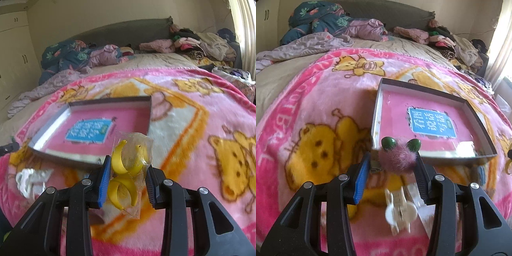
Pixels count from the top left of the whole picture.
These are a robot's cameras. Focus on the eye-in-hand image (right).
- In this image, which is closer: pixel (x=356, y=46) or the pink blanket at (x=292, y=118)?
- the pink blanket at (x=292, y=118)
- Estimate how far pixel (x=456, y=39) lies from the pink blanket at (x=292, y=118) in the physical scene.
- around 213.8 centimetres
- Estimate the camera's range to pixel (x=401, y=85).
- around 32.9 centimetres
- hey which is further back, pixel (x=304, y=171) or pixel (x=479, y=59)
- pixel (x=479, y=59)
